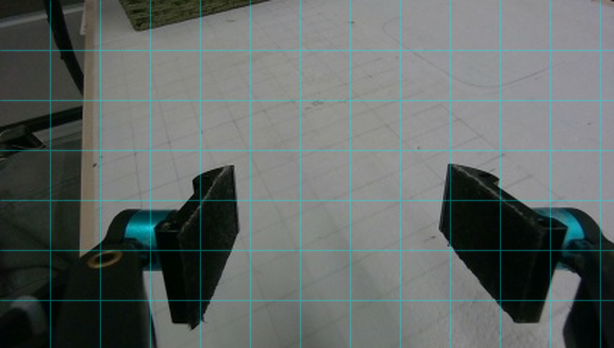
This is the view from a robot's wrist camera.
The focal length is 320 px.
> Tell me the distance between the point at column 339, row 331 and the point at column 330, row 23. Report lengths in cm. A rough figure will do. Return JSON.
{"result_cm": 31}
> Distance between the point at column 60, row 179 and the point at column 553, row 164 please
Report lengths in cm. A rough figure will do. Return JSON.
{"result_cm": 41}
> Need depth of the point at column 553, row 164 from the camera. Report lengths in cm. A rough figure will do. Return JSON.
{"result_cm": 19}
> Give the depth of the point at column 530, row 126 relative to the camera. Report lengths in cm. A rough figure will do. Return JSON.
{"result_cm": 21}
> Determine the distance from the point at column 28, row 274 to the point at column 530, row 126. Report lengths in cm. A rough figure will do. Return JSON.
{"result_cm": 41}
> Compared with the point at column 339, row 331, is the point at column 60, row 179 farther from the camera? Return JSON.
{"result": true}
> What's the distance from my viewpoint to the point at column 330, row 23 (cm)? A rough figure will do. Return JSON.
{"result_cm": 34}
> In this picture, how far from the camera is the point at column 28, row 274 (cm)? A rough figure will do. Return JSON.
{"result_cm": 26}
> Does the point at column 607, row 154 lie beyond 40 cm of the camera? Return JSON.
{"result": false}
